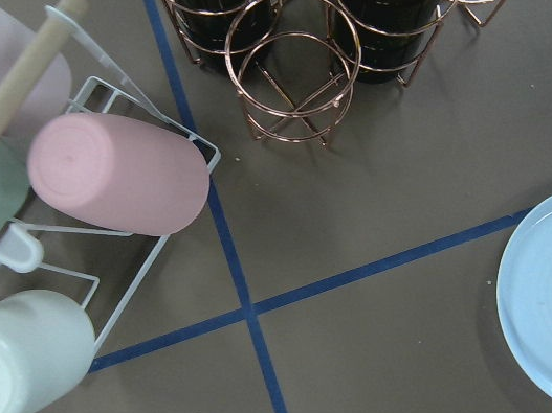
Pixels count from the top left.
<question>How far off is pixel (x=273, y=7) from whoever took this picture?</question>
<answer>40 cm.</answer>
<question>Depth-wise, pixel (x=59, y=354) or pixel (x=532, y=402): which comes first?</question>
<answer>Pixel (x=59, y=354).</answer>
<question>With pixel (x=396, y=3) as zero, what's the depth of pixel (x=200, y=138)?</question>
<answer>9 cm.</answer>
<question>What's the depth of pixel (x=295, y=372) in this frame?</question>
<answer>36 cm.</answer>
